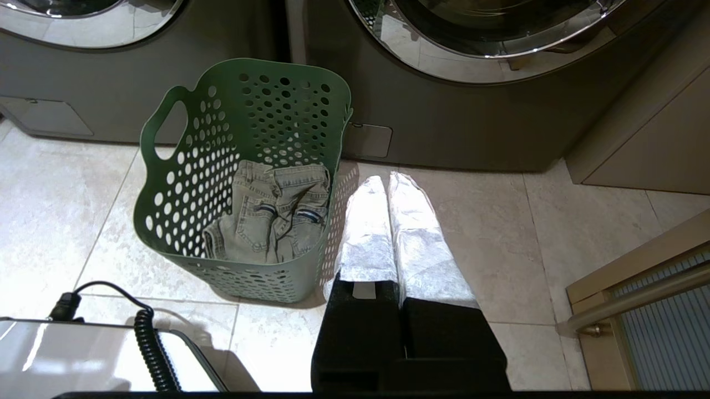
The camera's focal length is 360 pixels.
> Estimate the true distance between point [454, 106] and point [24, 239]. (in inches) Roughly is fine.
37 inches
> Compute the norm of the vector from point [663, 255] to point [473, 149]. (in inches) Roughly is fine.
16 inches
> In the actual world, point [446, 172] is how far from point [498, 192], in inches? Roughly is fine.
6 inches
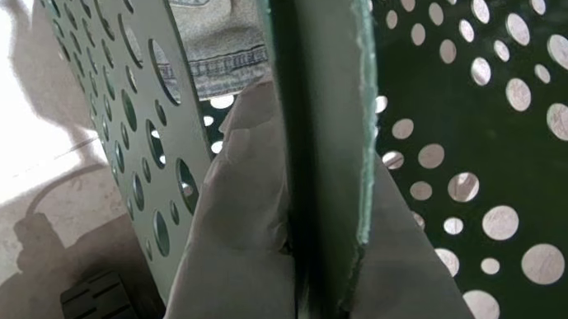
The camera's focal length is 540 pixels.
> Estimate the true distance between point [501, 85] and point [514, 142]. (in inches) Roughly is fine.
1 inch
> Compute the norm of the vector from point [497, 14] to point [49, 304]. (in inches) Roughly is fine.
18 inches
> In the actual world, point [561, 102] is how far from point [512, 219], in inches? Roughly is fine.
2 inches
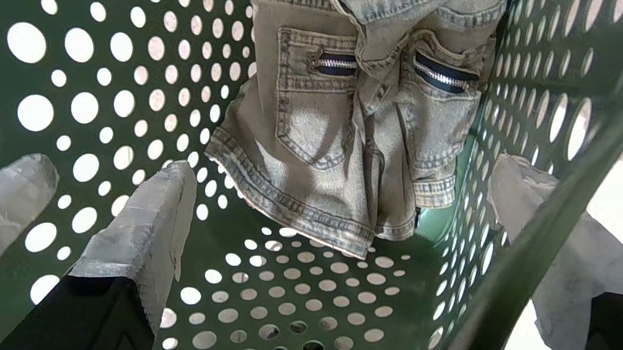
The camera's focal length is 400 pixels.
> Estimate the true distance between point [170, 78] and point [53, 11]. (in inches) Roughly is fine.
4 inches
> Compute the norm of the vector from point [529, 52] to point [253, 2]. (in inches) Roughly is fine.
9 inches
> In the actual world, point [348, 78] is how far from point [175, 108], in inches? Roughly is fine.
6 inches
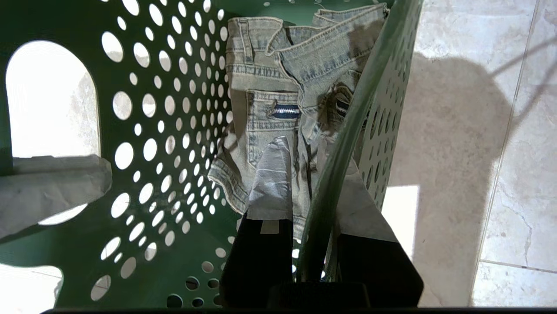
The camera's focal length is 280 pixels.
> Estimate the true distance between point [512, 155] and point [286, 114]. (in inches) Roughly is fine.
13 inches
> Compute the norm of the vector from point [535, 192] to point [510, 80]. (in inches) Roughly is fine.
6 inches
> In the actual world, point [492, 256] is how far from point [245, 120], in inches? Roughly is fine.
16 inches
